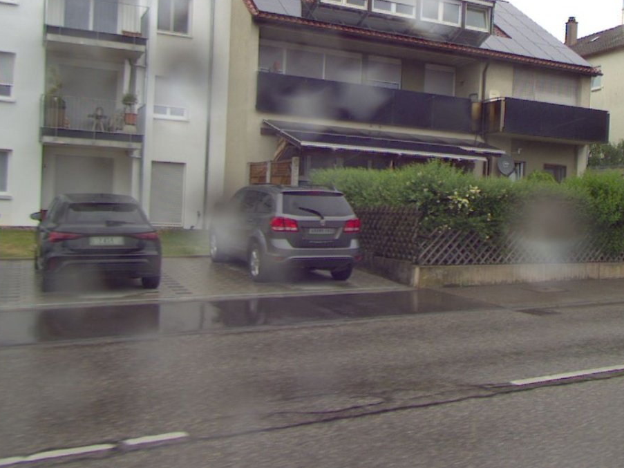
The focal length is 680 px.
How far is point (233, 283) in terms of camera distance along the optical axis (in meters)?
11.3

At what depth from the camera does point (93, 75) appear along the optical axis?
2277 centimetres

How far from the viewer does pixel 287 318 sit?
11487mm

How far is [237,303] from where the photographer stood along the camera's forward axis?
11.3 meters

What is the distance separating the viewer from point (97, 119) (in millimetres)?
22040

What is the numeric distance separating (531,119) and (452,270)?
568 inches

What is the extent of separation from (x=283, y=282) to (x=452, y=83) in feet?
58.1

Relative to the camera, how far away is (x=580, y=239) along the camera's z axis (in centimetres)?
1411

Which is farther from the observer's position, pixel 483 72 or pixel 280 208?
pixel 483 72

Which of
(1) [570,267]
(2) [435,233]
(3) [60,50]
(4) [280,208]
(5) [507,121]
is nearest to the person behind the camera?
(4) [280,208]

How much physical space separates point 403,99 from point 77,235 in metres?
16.2

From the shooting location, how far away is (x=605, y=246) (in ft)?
47.5

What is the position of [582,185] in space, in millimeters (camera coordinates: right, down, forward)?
(5680, -970, 13987)

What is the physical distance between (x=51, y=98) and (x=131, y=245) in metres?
11.5

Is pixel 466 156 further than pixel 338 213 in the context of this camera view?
Yes

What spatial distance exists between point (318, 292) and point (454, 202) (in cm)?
303

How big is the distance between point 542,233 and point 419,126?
11596mm

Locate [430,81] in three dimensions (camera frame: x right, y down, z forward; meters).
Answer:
(4.70, -5.81, 26.55)

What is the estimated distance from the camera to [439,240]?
1244 centimetres

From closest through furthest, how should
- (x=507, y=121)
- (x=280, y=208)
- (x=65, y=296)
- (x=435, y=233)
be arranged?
(x=65, y=296) < (x=280, y=208) < (x=435, y=233) < (x=507, y=121)

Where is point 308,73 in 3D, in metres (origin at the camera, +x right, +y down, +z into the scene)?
(-0.09, -5.11, 22.46)

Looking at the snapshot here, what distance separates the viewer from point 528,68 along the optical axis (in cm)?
2650

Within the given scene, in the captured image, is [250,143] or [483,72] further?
[483,72]
